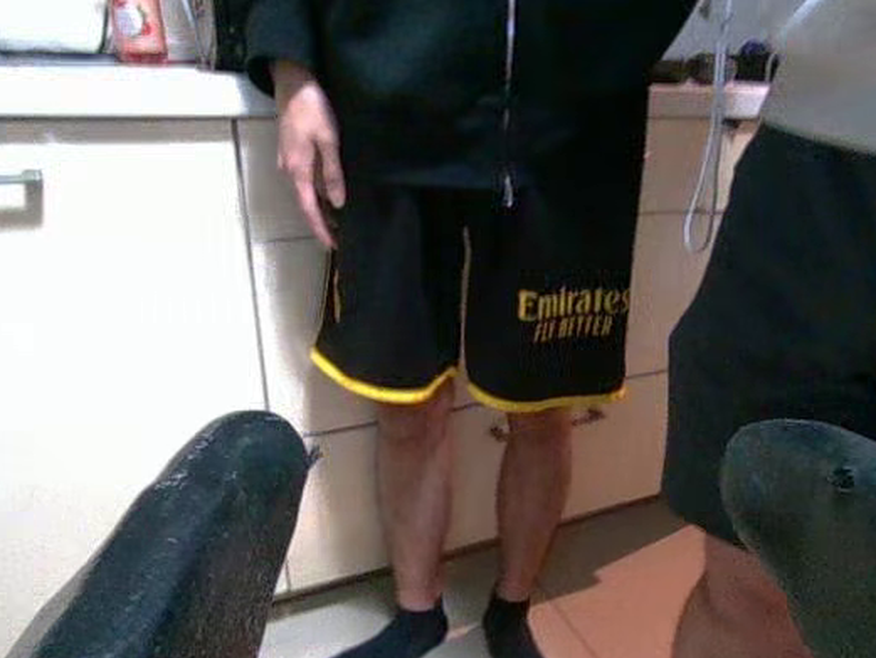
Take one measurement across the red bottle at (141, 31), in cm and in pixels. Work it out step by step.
Real size: about 6.4 cm
Edge pixels: (113, 31), (163, 31)
Apparent size = 163 - 113 = 50 px
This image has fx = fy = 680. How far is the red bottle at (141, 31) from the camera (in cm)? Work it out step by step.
Distance from the camera = focal length * real size / apparent size = 680 * 6.4 / 50 = 87.0 cm
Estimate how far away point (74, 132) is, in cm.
62.3
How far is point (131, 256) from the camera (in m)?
0.688
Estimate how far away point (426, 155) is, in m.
0.581
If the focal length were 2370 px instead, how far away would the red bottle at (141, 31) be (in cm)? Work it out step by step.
Distance from the camera = focal length * real size / apparent size = 2370 * 6.4 / 50 = 303.4 cm
